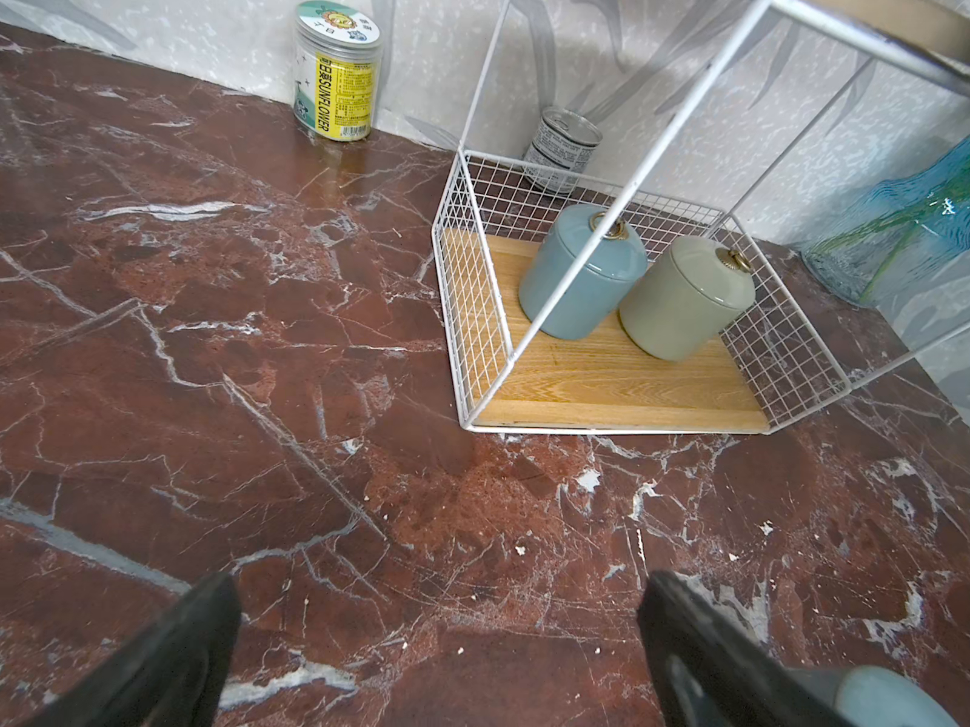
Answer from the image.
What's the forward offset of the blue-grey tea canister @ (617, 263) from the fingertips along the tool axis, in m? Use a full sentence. Measured along the approach axis, the fingertips are short of the blue-grey tea canister @ (617, 263) by 0.219 meters.
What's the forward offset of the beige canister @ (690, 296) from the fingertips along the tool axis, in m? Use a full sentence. Measured along the approach axis, the fingertips are short of the beige canister @ (690, 296) by 0.238 meters.
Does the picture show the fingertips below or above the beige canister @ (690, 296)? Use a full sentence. In the picture, the fingertips are below the beige canister @ (690, 296).
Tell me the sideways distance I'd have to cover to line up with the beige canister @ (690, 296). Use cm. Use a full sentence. Centering the tool tip on the beige canister @ (690, 296) calls for a sideways translation of 19.3 centimeters to the right.
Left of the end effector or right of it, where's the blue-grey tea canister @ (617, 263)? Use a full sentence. Aligning the TCP with the blue-grey tea canister @ (617, 263) requires a shift to the right.
